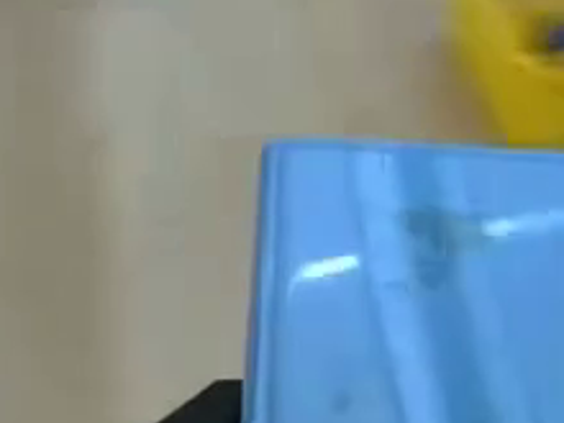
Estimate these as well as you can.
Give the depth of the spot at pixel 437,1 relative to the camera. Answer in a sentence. From where the picture was taken, the spot at pixel 437,1 is about 42.7 cm away.
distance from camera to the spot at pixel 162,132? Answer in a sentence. The distance from the camera to the spot at pixel 162,132 comes out to 36.1 cm.
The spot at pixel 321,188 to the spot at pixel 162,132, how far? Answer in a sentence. The segment joining the spot at pixel 321,188 and the spot at pixel 162,132 has a length of 27.0 cm.
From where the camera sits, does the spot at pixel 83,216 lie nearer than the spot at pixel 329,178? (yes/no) No.
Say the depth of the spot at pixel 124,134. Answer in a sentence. Measured from the camera, the spot at pixel 124,134 is 35.9 cm away.
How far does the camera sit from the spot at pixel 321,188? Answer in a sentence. The distance between the lens and the spot at pixel 321,188 is 9.8 cm.
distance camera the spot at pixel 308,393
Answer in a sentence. From the viewpoint of this photo, the spot at pixel 308,393 is 8.5 cm away.
